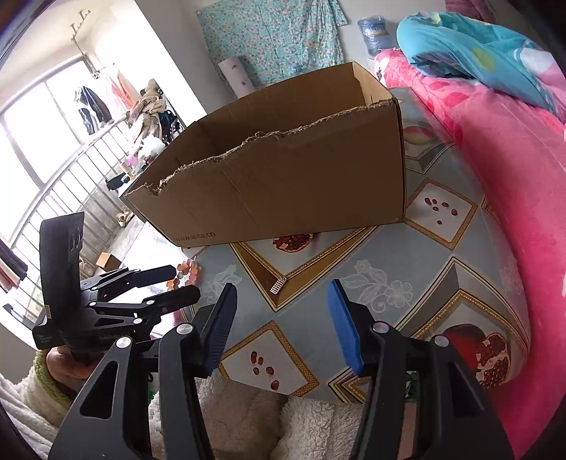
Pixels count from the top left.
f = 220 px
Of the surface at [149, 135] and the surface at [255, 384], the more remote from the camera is the surface at [149, 135].
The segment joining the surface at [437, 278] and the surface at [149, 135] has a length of 2241mm.
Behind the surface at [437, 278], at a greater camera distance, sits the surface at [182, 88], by 1296mm.
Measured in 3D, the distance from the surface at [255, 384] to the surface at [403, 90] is 579mm.
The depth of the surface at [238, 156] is 152mm.
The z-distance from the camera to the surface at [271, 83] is 1815mm.
